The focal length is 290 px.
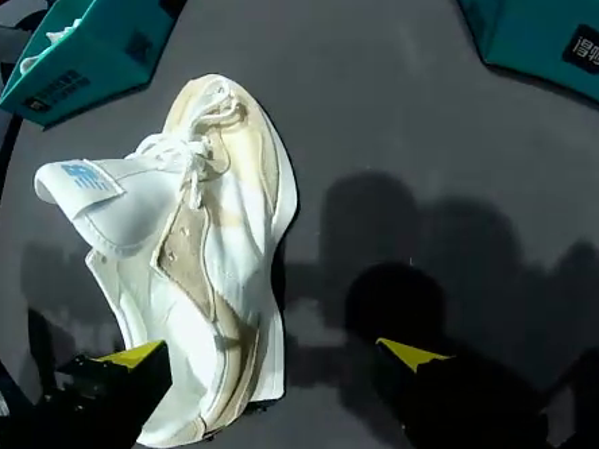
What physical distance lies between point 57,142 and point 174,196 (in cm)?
47.4

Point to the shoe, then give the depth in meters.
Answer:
[198, 255], 0.141 meters

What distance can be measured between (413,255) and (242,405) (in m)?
0.160

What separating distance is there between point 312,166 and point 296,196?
3.2 centimetres

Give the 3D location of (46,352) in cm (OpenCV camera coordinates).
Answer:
(-42.5, 21.3, 30.4)

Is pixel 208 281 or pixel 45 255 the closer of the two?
pixel 208 281

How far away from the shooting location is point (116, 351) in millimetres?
260

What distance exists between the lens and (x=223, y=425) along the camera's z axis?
14.4 cm

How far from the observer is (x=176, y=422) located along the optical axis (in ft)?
0.377

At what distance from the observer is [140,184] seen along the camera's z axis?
123 mm

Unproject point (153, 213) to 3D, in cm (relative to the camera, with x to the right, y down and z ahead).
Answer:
(-6.9, -0.6, 12.3)

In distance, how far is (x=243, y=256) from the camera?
163mm

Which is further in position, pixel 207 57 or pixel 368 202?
pixel 207 57

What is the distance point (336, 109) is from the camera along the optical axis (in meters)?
0.237

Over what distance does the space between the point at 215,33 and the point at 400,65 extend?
23.4cm

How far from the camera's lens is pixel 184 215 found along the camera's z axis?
13.9 centimetres

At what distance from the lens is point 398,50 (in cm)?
23.1

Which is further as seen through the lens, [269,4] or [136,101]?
[136,101]
